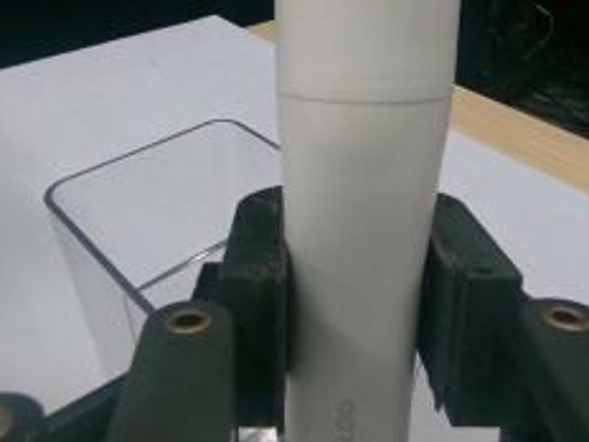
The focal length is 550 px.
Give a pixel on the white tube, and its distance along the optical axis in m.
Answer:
(366, 153), 0.073 m
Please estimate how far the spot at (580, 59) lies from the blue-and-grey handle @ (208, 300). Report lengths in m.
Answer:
Blue-and-grey handle not visible
